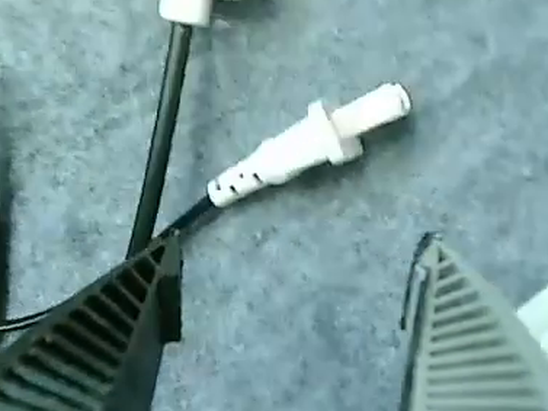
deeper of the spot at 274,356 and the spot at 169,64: spot at 274,356
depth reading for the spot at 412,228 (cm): 17.4
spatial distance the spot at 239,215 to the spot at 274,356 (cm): 4.2
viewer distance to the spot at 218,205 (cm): 16.9
